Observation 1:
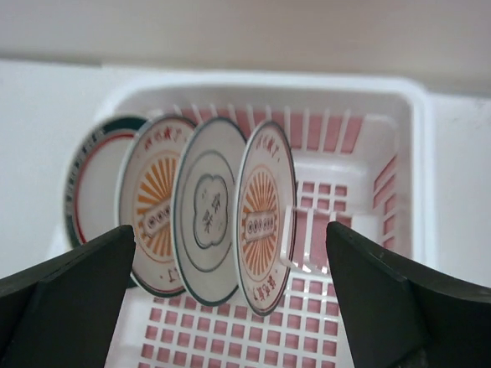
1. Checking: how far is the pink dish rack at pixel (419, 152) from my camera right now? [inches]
10.7
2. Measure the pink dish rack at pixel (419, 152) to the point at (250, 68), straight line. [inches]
12.3
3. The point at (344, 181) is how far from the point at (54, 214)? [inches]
15.8
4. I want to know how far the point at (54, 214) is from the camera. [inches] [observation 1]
18.3
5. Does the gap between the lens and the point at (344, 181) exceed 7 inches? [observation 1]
Yep.
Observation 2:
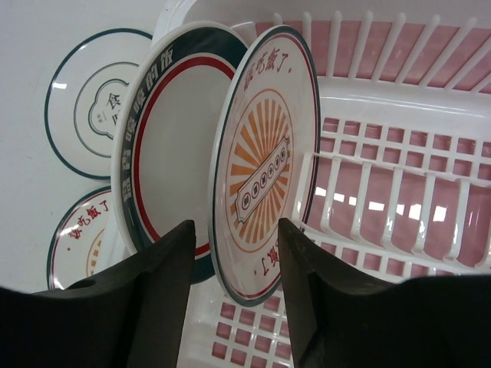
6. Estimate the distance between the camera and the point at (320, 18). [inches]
8.0
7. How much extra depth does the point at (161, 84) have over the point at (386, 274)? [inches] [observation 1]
9.8
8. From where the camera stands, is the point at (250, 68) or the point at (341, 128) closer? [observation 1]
point at (341, 128)
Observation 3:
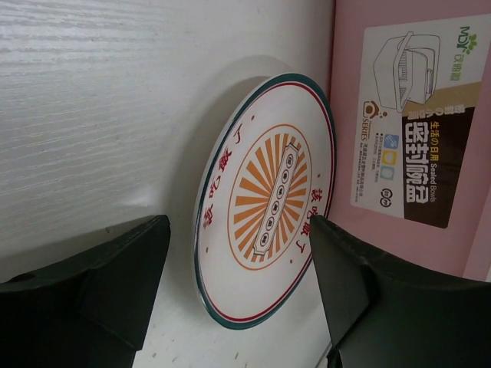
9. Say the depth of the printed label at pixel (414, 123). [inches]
8.8
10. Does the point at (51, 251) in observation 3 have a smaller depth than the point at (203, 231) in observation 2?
Yep.
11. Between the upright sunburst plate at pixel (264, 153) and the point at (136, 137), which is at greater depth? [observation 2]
upright sunburst plate at pixel (264, 153)
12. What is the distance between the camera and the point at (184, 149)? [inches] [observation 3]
6.0
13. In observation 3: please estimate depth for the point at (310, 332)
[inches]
15.4
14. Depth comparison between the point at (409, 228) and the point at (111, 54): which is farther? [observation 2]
point at (111, 54)
